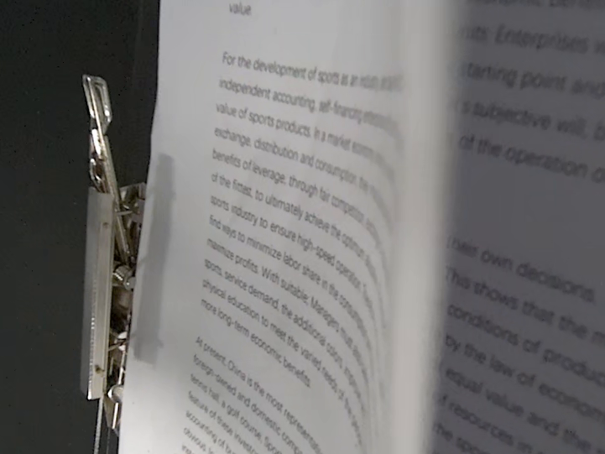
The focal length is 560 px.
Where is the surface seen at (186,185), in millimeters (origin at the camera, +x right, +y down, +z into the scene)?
(-37, -11, 194)

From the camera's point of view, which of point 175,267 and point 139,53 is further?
point 139,53

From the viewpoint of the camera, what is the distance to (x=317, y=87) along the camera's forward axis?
0.150 meters

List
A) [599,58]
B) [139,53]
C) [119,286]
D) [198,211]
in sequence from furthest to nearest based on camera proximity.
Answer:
1. [139,53]
2. [119,286]
3. [198,211]
4. [599,58]

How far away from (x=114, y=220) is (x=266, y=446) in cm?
8.8

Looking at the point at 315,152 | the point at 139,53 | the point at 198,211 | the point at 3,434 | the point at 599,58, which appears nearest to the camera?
the point at 599,58

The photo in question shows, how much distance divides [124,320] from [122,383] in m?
0.024

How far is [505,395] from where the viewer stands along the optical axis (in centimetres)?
10.8

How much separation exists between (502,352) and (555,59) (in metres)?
0.052

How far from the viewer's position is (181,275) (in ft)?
0.642

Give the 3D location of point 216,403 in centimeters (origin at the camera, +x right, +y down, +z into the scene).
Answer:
(-2.8, 5.4, 18.3)

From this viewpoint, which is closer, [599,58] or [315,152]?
[599,58]

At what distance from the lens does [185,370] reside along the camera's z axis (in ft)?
0.641

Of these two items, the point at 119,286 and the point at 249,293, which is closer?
the point at 249,293

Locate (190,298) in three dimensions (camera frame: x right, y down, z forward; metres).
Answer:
(-0.036, 0.023, 0.192)

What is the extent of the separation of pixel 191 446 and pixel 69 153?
0.504 ft

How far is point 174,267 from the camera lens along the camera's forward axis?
7.81 inches

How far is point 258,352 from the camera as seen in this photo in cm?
16.8

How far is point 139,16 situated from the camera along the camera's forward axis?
235 millimetres

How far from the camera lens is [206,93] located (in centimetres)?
18.7

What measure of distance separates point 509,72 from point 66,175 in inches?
9.21

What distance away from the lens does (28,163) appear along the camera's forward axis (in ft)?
1.081
